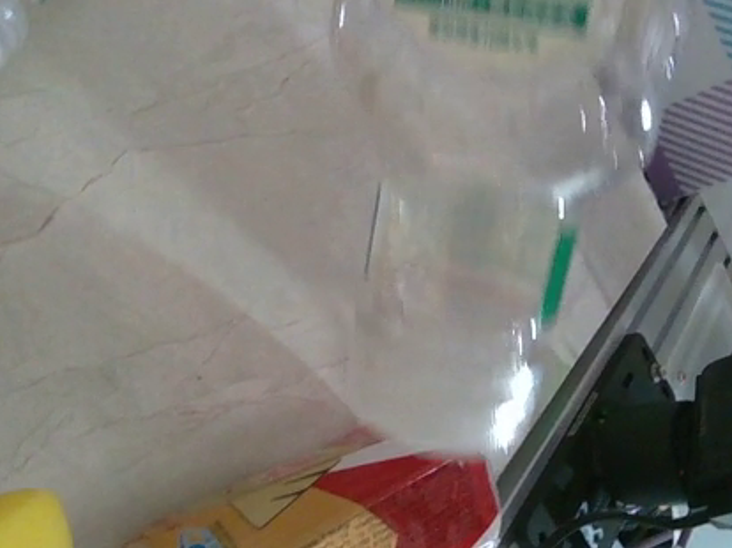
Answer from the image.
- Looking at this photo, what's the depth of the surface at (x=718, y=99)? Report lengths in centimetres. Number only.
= 59.4
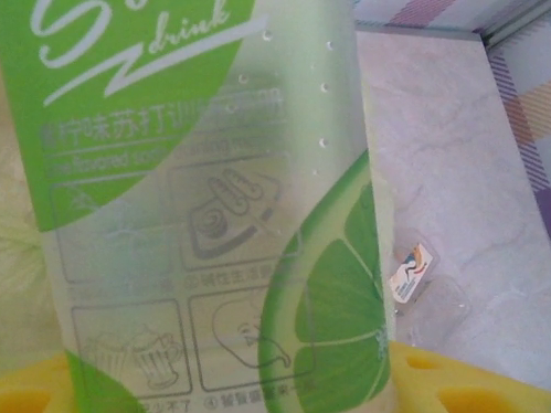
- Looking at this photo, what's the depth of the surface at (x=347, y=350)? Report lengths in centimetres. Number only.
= 6.6
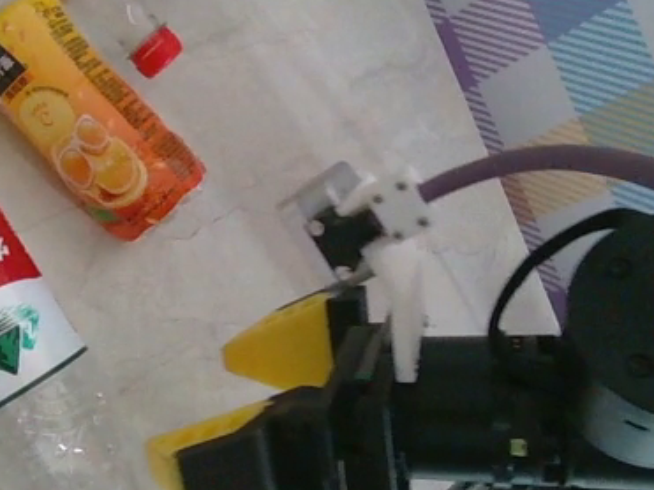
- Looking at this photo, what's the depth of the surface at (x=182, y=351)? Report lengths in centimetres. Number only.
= 39.1
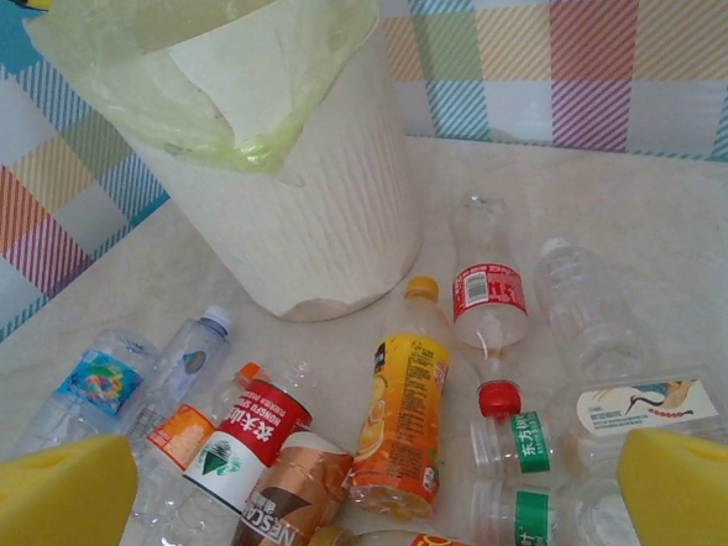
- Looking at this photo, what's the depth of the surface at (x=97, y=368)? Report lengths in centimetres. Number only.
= 46.8
